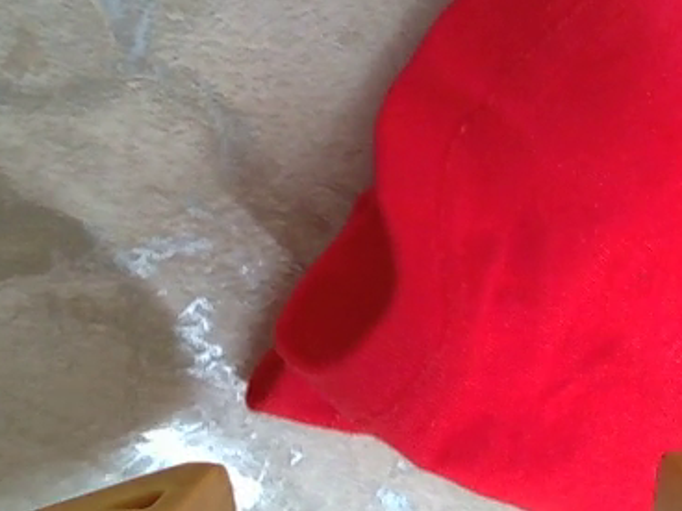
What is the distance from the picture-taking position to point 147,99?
0.282 ft

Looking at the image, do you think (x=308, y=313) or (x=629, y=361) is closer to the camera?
(x=308, y=313)

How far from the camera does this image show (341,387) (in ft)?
0.358

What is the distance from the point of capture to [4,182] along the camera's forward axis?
84mm

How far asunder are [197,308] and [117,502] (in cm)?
2.6

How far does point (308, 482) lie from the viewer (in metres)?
0.121

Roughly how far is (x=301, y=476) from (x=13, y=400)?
0.150 feet

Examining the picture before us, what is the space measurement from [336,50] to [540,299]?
5.7 cm

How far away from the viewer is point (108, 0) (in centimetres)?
8.0

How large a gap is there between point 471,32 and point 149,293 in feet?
0.181

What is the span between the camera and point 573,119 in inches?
4.37

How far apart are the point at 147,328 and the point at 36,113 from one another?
1.21 inches

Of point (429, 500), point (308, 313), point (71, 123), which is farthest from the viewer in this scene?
point (429, 500)

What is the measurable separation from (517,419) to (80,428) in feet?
0.243

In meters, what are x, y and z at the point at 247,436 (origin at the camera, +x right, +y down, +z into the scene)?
(-0.014, 0.027, 0.112)

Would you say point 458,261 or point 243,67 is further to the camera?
point 458,261

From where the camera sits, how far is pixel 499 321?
0.120 metres

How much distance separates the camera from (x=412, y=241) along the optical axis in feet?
0.347

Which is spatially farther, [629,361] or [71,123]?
[629,361]

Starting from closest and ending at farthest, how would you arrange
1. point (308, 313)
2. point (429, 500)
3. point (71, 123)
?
point (71, 123) → point (308, 313) → point (429, 500)

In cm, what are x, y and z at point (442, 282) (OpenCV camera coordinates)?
(1.6, 0.4, 11.1)

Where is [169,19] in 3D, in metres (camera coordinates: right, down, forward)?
(-0.019, -0.027, 0.083)

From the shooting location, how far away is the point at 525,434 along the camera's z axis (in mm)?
135
